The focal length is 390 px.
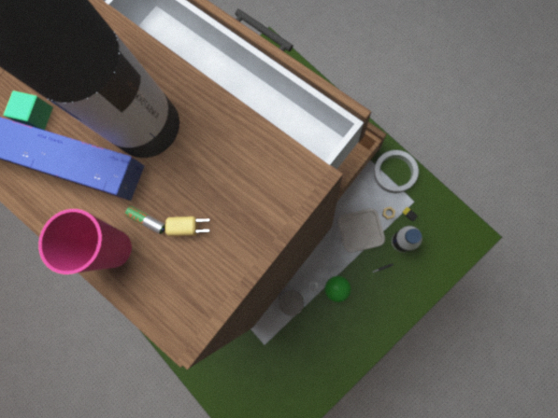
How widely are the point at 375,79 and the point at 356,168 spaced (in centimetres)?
129.7

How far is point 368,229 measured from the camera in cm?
89.9

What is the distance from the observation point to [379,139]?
2.780 feet

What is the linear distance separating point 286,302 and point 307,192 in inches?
18.01

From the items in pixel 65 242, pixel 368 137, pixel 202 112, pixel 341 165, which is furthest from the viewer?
pixel 341 165

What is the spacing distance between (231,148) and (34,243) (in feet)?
6.263

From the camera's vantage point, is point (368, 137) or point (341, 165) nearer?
point (368, 137)

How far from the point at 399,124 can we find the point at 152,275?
5.539ft

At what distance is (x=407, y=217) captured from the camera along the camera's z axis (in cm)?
89.0

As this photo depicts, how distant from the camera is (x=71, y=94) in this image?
340mm

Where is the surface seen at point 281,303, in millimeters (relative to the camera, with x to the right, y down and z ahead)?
(7, 210, 870)

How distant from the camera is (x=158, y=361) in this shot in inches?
71.38

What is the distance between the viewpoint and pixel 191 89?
1.690 feet

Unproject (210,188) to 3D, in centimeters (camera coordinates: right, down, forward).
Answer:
(-8.4, -2.5, 48.6)

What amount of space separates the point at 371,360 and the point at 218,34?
0.706m

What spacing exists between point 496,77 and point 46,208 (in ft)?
6.728

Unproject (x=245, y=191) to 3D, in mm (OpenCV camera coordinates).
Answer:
(-41, -21, 481)

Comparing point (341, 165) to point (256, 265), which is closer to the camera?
point (256, 265)

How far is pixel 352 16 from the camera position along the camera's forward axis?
2045 mm

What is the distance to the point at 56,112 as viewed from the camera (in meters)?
0.529

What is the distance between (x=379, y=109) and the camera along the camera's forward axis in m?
1.935

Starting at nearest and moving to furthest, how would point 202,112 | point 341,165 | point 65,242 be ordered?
point 65,242 → point 202,112 → point 341,165

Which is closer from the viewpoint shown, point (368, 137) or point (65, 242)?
point (65, 242)
